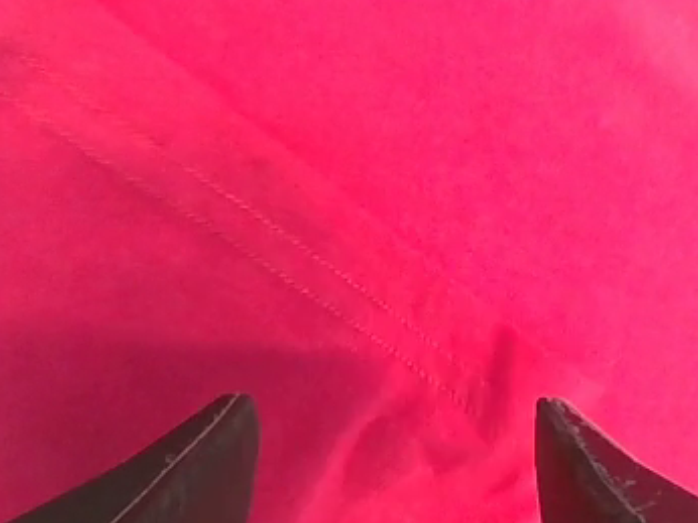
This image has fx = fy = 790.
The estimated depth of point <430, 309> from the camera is 18.9 centimeters.
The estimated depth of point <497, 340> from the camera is 19.9 centimeters.
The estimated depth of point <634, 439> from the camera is 22.6 centimeters.
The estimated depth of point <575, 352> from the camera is 21.1 centimeters.
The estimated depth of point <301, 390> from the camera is 17.8 centimeters.
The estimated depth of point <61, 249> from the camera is 15.3 centimeters.
